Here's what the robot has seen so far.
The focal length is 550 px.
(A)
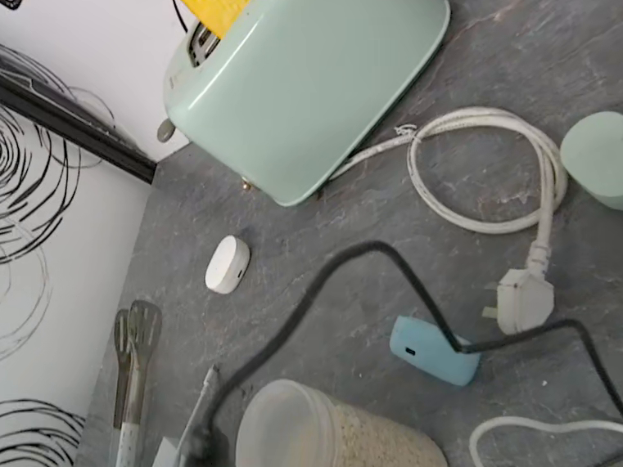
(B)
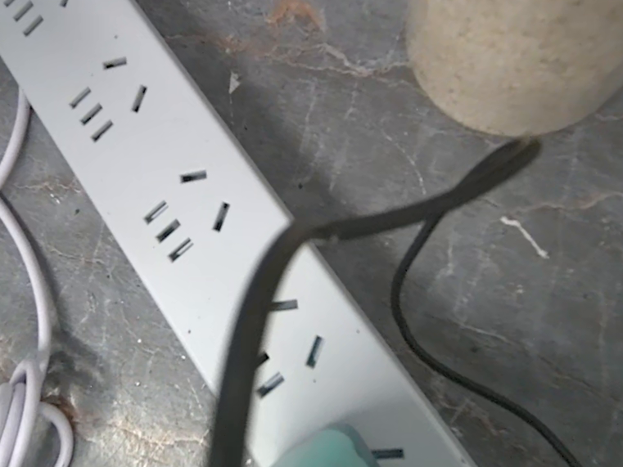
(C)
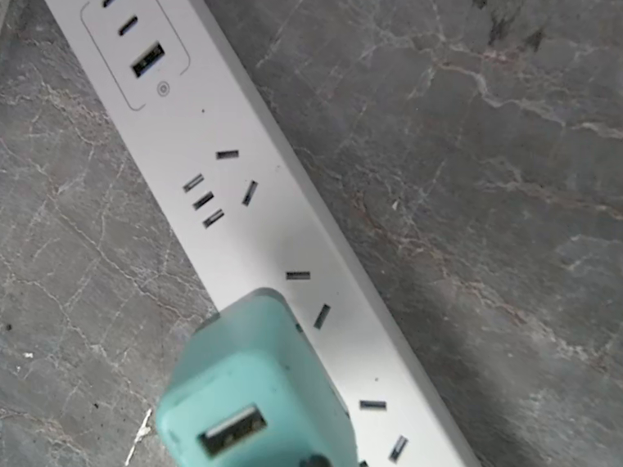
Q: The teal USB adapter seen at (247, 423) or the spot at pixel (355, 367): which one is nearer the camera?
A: The teal USB adapter seen at (247, 423)
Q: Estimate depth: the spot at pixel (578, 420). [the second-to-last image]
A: 18.3 cm
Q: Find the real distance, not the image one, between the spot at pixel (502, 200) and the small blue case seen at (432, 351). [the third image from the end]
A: 12.1 cm
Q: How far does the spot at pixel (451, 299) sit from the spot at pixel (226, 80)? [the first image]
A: 25.4 cm
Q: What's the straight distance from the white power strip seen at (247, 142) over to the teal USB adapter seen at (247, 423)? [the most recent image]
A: 9.4 cm
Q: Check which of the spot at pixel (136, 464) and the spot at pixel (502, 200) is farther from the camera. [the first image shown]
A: The spot at pixel (136, 464)
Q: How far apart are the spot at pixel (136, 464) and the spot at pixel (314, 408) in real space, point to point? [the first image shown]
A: 36.8 cm
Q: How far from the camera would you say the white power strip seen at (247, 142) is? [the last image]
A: 16.9 cm
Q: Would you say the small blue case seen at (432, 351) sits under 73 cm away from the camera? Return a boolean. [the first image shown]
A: True
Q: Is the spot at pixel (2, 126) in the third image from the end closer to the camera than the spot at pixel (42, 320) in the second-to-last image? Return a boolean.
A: False
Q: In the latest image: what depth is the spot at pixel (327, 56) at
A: 19.4 cm
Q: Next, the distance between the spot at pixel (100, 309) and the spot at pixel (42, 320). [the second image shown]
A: 1.9 cm
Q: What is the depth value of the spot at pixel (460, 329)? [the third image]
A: 18.9 cm
